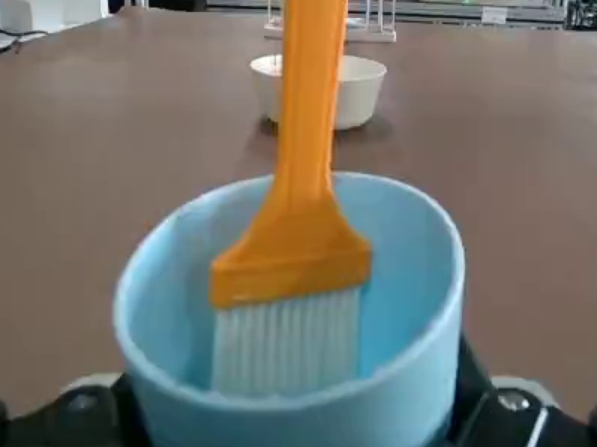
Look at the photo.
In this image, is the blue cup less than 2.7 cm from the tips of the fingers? no
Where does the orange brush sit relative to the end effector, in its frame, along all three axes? 0.4 cm to the left, then 2.6 cm up, then 3.4 cm back
